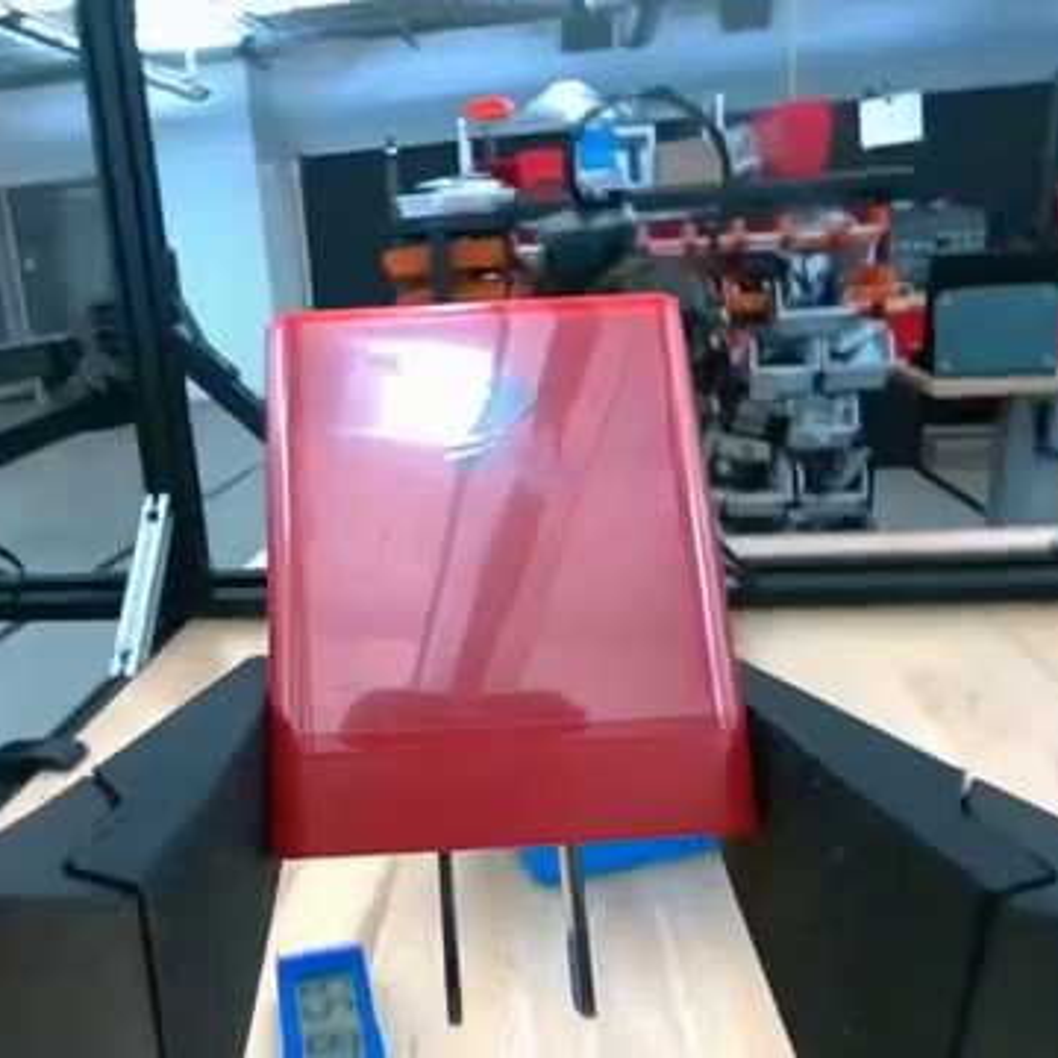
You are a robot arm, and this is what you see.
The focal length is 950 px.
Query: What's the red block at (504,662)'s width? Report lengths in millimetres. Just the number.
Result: 44
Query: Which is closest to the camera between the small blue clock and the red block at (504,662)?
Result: red block
